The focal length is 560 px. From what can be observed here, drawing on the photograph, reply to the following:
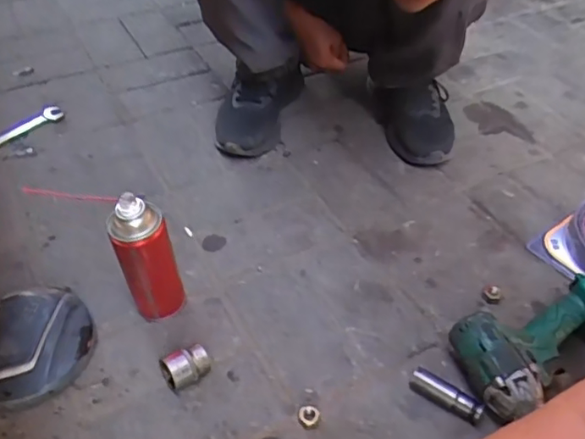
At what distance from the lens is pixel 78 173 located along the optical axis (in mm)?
857

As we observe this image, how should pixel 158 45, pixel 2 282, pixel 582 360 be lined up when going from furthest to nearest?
pixel 158 45 → pixel 2 282 → pixel 582 360

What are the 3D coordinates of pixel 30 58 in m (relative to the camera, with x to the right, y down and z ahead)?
(-0.504, -0.309, 1.089)

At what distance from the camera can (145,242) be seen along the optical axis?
585mm

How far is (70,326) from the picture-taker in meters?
0.637

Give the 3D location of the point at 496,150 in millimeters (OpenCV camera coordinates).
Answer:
(329, -111, 906)

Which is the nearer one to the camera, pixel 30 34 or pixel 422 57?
pixel 422 57

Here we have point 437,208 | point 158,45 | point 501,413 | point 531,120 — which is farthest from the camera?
point 158,45

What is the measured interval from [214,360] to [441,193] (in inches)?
16.53

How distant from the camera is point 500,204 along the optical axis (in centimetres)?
82.1

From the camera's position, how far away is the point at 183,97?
1.007 m

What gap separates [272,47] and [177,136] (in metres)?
0.216

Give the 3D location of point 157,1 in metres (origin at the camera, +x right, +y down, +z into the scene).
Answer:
(-0.305, -0.491, 1.271)

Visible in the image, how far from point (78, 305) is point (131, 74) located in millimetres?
559

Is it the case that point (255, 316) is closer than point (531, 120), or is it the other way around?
point (255, 316)

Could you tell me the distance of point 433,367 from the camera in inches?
25.06

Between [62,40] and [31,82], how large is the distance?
13.9cm

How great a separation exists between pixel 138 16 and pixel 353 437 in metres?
1.019

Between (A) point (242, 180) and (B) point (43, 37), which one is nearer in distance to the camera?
(A) point (242, 180)

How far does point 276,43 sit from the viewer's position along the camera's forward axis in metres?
0.836

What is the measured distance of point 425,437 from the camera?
57.6 centimetres

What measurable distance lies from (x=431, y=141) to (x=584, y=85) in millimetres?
413

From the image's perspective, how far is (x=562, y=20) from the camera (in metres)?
1.228
